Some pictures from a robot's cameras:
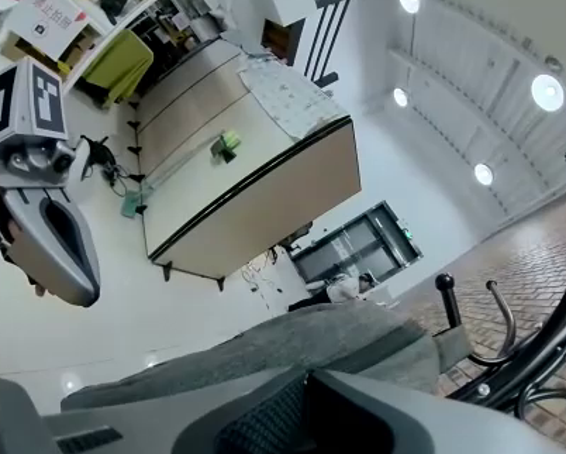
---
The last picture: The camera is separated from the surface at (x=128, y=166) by 6 ft.
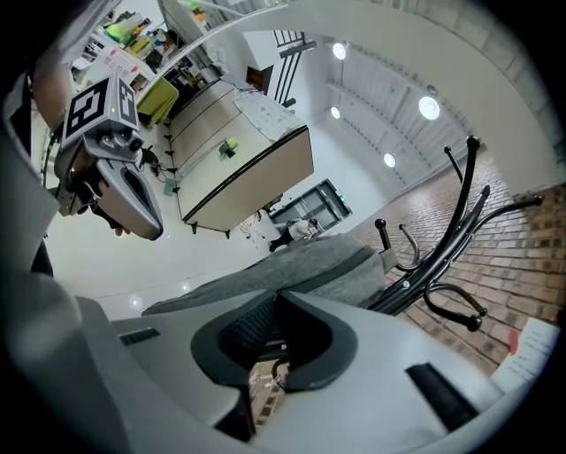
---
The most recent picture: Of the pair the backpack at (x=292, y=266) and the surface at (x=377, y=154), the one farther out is the surface at (x=377, y=154).
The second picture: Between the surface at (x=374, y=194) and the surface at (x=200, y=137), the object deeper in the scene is the surface at (x=374, y=194).
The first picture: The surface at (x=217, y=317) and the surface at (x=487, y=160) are 17 ft apart.
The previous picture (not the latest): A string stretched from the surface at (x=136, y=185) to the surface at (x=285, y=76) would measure 5 ft.
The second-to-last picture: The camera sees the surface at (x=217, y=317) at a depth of 6 ft.
